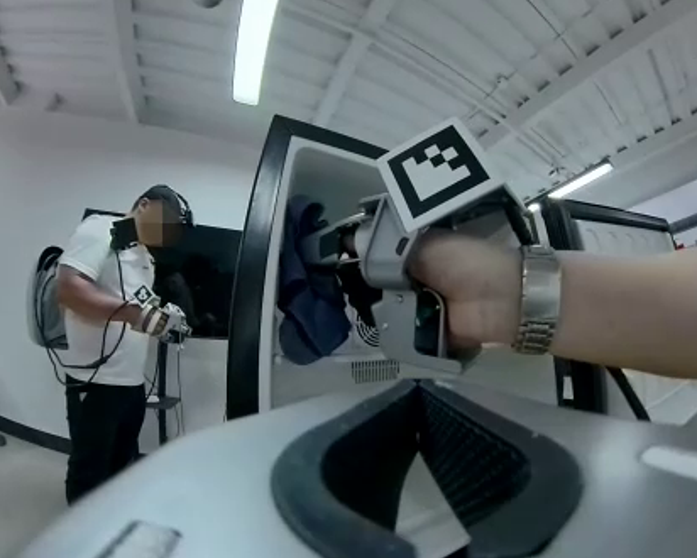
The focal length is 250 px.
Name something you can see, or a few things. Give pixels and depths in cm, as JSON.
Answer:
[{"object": "cloth", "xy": [310, 310], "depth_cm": 21.7}]

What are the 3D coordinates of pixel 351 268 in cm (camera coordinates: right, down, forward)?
(0.2, -0.9, 20.3)

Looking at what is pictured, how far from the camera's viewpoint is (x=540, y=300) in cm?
11.8

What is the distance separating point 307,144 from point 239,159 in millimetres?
2504

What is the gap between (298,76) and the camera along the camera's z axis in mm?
1682

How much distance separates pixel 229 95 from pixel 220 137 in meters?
0.481

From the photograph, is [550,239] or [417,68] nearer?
[550,239]

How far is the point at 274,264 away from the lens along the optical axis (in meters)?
0.201

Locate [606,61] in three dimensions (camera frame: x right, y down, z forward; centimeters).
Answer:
(175.9, -157.0, 84.7)

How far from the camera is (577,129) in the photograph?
64.70 inches

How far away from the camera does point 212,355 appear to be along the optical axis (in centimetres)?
180.1

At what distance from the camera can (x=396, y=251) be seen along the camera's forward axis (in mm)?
151

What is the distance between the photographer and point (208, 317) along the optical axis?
1723 millimetres

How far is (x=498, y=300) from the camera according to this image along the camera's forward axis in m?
0.136

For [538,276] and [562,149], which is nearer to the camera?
[538,276]

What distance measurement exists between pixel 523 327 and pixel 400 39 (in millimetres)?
2015

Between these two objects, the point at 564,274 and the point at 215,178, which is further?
the point at 215,178

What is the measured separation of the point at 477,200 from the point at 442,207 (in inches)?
0.82
